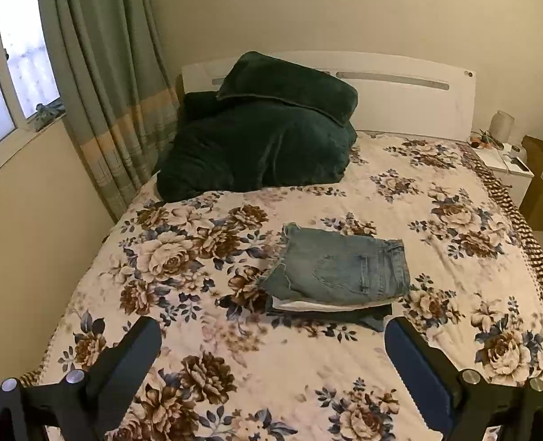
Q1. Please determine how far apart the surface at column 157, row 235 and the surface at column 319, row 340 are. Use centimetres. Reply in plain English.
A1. Somewhere around 70.9 cm.

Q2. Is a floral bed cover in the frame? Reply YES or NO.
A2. YES

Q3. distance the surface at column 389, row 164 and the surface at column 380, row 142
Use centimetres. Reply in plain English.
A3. My estimate is 24.5 cm.

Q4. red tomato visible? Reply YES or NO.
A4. NO

